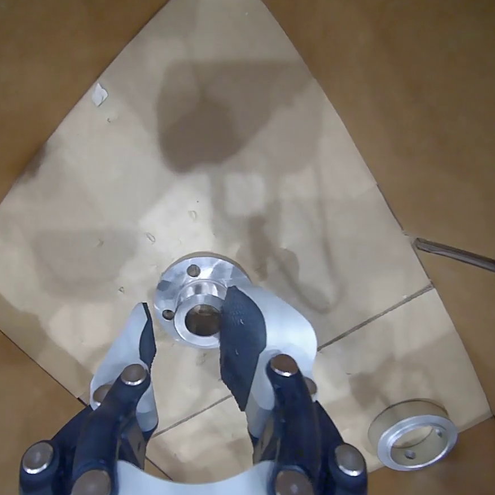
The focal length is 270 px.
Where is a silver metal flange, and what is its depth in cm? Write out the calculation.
Pixel: (423, 423)
Endpoints: (376, 453), (447, 415)
Size in the image = sqrt((447 - 376)**2 + (453 - 415)**2) = 81 px
Actual size ~ 5.0 cm
Distance = focal length * actual size / size in the image = 270 * 5.0 / 81 = 16.7 cm
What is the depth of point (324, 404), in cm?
17.8
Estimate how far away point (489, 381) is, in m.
0.147
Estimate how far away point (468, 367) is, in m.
0.159
